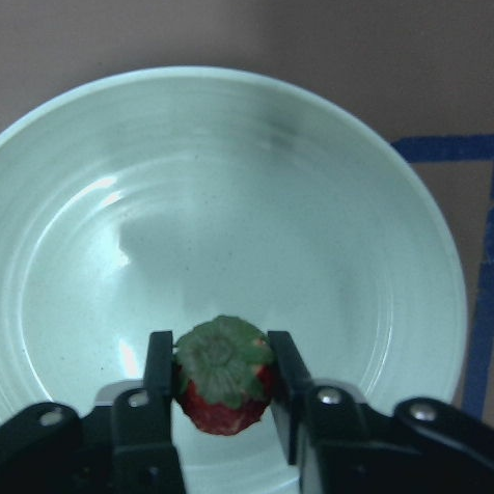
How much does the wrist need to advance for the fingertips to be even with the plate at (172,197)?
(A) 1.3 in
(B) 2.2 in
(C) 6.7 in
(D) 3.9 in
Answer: A
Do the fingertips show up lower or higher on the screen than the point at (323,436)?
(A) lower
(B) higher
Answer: B
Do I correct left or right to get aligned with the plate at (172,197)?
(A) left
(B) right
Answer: A
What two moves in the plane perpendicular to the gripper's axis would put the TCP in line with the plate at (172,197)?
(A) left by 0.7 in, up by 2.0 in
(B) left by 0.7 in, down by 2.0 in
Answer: A
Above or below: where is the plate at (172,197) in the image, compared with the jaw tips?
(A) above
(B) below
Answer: A
